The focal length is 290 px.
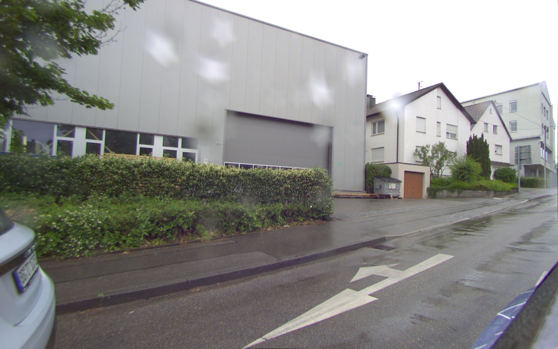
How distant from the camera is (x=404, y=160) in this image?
26.6 meters

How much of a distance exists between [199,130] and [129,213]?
11.7 metres

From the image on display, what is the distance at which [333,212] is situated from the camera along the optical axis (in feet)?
35.6

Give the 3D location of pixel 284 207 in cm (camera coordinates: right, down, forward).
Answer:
(25, 96, 801)

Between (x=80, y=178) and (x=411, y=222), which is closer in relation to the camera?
(x=80, y=178)

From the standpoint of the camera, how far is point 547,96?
49119 millimetres

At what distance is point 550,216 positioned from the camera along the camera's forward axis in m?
11.2

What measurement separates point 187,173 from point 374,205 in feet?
32.2

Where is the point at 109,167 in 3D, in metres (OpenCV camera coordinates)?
(-3.93, -0.08, 6.83)

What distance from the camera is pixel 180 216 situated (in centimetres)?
624

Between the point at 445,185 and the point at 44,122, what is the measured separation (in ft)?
87.4

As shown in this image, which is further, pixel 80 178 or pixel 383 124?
pixel 383 124

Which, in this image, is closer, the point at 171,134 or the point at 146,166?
the point at 146,166

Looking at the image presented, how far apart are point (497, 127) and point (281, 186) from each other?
45547mm

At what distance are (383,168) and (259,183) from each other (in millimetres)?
17009

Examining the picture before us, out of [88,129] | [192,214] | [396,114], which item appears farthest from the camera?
[396,114]

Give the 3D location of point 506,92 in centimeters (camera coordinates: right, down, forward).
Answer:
(3991, -1310, 4984)

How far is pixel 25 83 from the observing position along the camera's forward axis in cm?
622

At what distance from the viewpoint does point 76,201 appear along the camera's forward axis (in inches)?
255

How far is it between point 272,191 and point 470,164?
2080 centimetres

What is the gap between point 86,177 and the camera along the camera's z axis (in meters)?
6.69

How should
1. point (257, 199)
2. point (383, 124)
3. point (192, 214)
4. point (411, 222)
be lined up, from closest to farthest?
point (192, 214)
point (257, 199)
point (411, 222)
point (383, 124)

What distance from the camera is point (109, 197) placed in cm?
679
